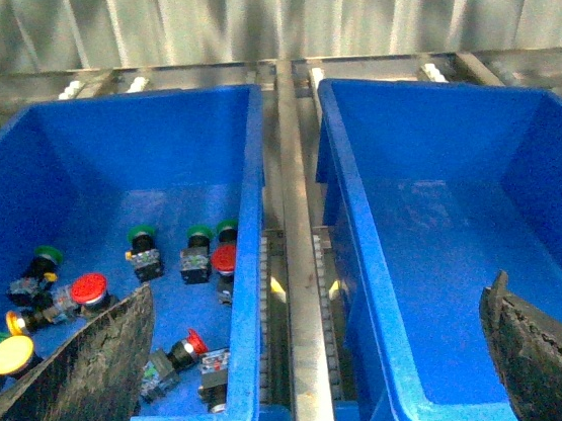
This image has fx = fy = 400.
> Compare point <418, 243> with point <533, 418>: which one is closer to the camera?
I'd say point <533, 418>.
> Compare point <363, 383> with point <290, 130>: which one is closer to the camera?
I'd say point <363, 383>.
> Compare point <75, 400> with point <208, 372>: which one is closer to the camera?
I'd say point <75, 400>.
